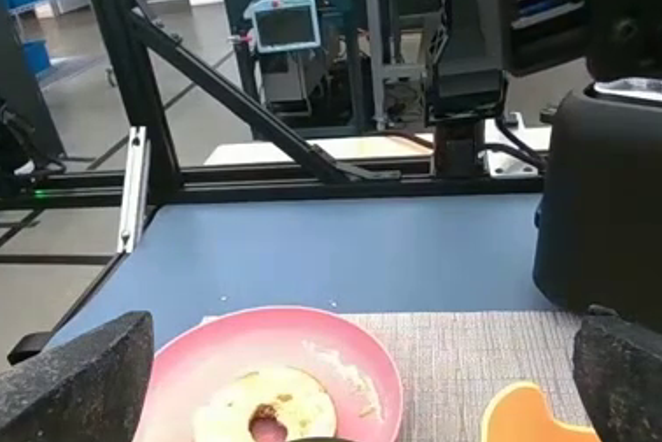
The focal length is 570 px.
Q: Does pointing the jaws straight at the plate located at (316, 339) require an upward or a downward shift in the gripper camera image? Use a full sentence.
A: Going by the hand-eye camera, the hand must shift toward the plate located at (316, 339) down.
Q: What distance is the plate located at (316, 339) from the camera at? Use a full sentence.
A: The z-distance from the camera to the plate located at (316, 339) is 43.3 cm.
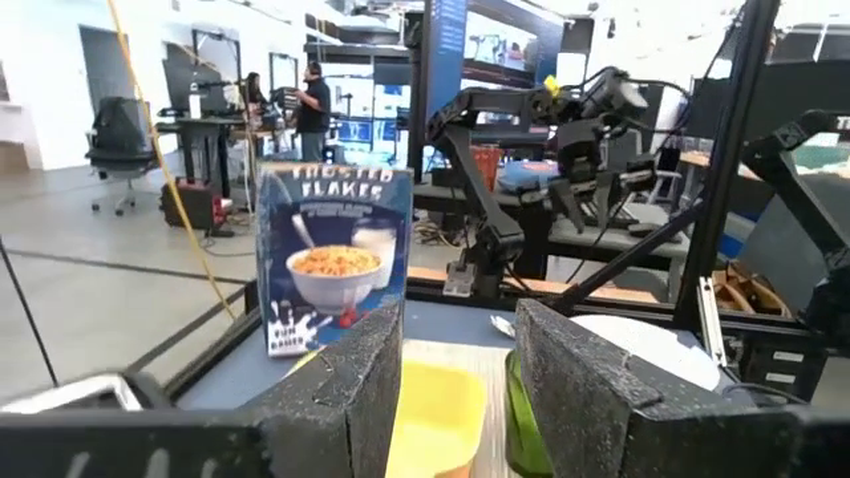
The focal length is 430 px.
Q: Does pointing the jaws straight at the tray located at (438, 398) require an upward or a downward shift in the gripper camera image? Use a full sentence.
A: Going by the hand-eye camera, the hand must shift toward the tray located at (438, 398) down.
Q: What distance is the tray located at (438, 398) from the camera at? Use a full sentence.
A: The z-distance from the camera to the tray located at (438, 398) is 47.8 cm.
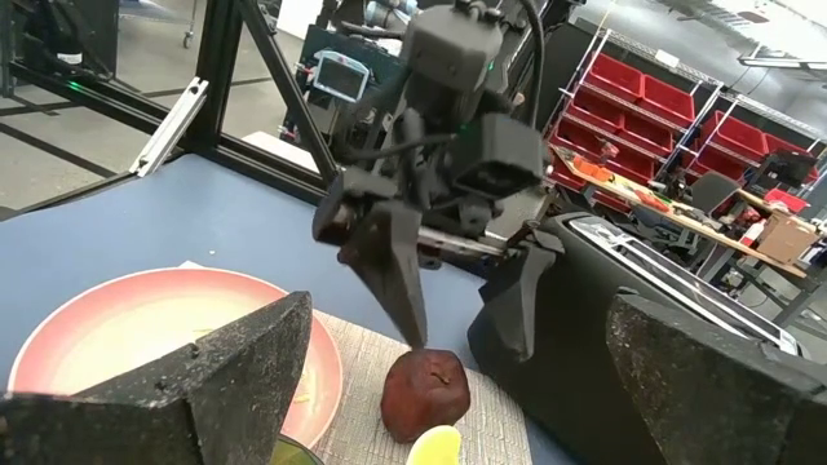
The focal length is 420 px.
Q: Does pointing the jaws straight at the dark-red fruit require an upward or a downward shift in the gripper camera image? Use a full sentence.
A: Going by the hand-eye camera, the hand must shift toward the dark-red fruit down.
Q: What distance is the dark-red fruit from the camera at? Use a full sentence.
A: The z-distance from the camera to the dark-red fruit is 29.2 cm.
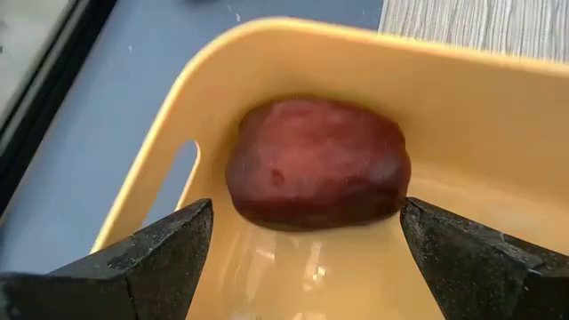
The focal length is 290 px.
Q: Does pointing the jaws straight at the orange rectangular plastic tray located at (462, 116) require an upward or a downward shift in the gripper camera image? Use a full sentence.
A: Going by the hand-eye camera, the hand must shift toward the orange rectangular plastic tray located at (462, 116) up.
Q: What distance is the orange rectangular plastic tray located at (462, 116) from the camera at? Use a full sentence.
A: The z-distance from the camera to the orange rectangular plastic tray located at (462, 116) is 10.7 cm.
